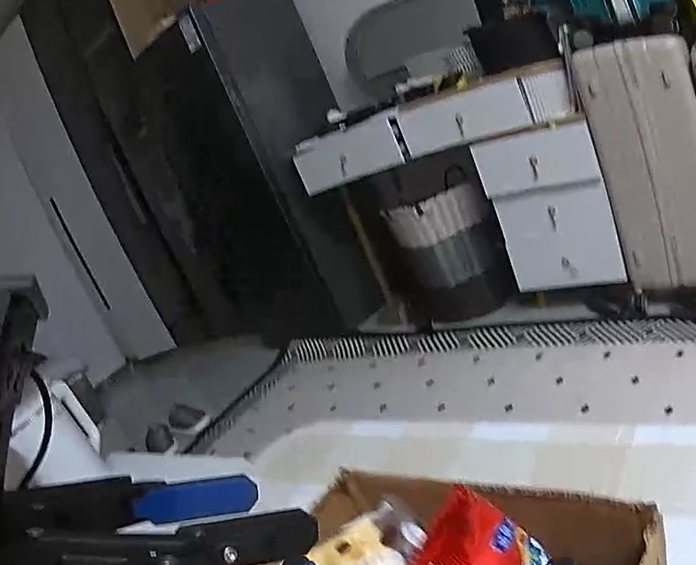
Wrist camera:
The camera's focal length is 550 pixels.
Q1. the spot at pixel <79, 105> further than 5 feet from cam
Answer yes or no.
A1. yes

Q2. how much further is the spot at pixel <297, 309> than the spot at pixel <445, 322> from the cam
A2. approximately 1.2 feet

Q3. Depth comparison between the spot at pixel <670, 233> and the spot at pixel <377, 551>: which is farther?
A3. the spot at pixel <670, 233>

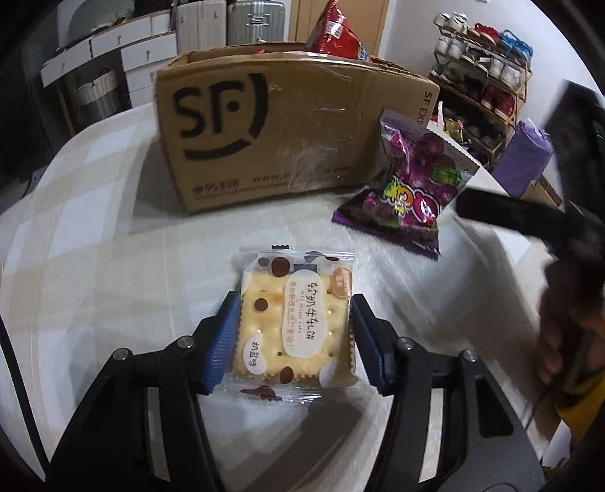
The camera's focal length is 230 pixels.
Q4. the spot at pixel <357, 211> further than 0.4 feet from cam
Answer yes or no.
A4. yes

Q5. how much further is the spot at pixel <377, 148> than the spot at pixel <130, 332> from the cam
A5. approximately 0.2 feet

Q6. Depth comparison between the spot at pixel <131, 140> and the spot at pixel <338, 346>: which is farther?
A6. the spot at pixel <131, 140>

